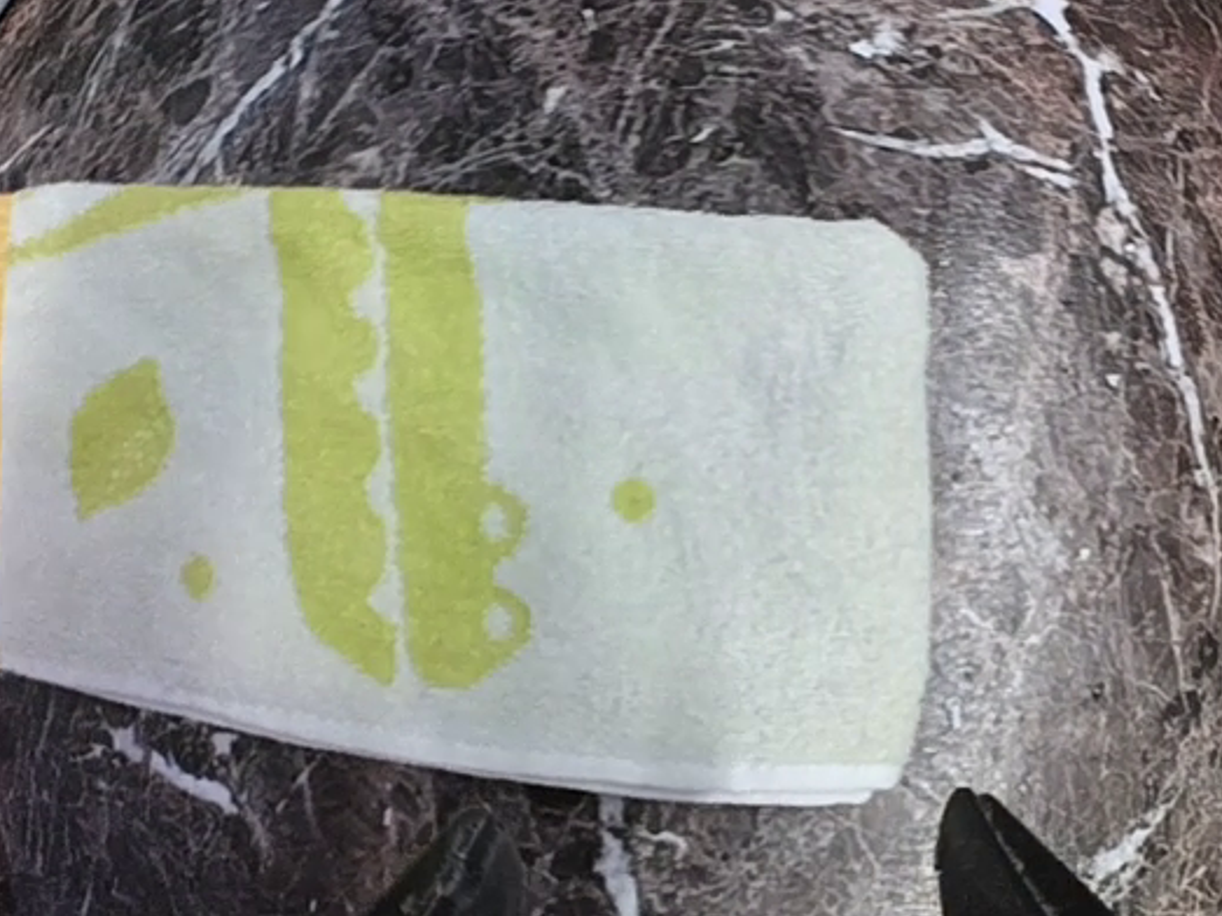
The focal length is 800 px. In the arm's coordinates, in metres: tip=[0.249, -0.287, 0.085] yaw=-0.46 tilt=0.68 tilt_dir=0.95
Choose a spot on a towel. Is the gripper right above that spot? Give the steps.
Towel: pixel (531, 491)
Spot straight below the gripper: (694, 771)
Gap right in the picture ≈ -0.032 m
Gap up in the picture ≈ 0.055 m
Picture right, in the arm's axes = (cos(yaw), sin(yaw)) = (cos(-0.46), sin(-0.46)) = (0.896, -0.444)
Picture up, in the arm's axes = (-sin(yaw), cos(yaw)) = (0.444, 0.896)
Move = gap right * picture right + gap up * picture up = -0.032 * (0.896, -0.444) + 0.055 * (0.444, 0.896) = (-0.004, 0.063) m
Target = tip + move = (0.249, -0.287) + (-0.004, 0.063) = (0.245, -0.224) m
Distance to move = sqrt((-0.004)^2 + 0.063^2) = 0.063 m
Lined up (within 0.02 m)? 0.063 >= 0.02, so no
